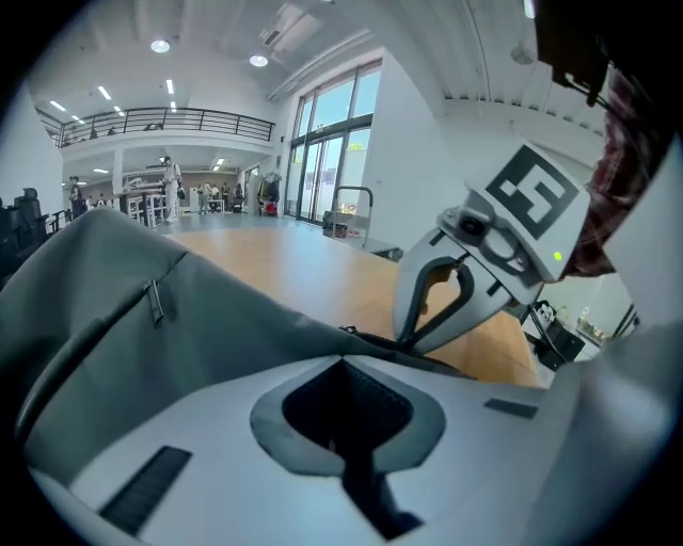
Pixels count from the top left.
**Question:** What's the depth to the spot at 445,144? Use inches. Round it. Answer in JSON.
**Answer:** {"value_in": 70}

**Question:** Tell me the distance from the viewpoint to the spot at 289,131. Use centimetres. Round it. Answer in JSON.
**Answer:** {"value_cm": 435}

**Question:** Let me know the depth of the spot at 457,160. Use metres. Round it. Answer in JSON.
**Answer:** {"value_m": 1.74}

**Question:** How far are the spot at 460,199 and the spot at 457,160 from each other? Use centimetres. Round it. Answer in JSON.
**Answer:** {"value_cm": 62}

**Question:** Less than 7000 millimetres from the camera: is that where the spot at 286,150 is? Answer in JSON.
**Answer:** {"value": true}

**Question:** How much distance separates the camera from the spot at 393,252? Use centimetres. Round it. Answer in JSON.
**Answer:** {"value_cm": 254}

